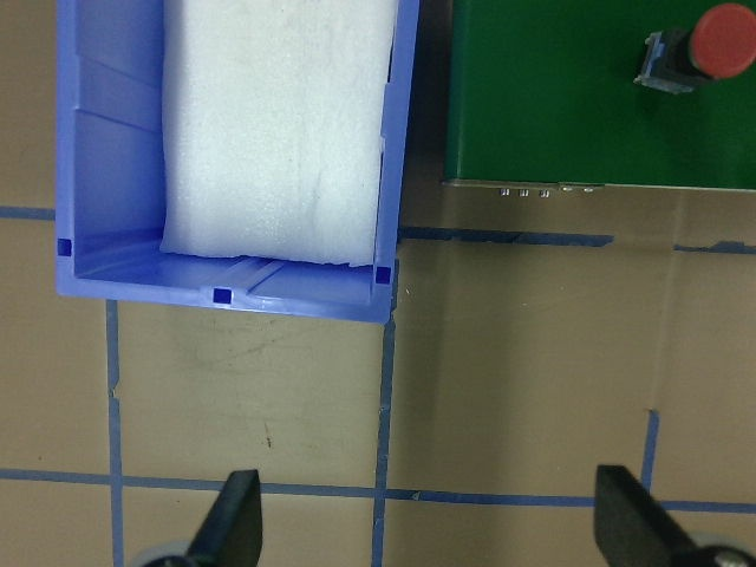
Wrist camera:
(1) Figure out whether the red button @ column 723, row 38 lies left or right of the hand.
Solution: Looks like right.
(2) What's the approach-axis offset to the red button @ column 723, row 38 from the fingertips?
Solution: About 0.159 m along the axis.
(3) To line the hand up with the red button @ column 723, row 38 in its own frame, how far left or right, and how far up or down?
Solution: Shift 0.173 m right and 0.176 m up.
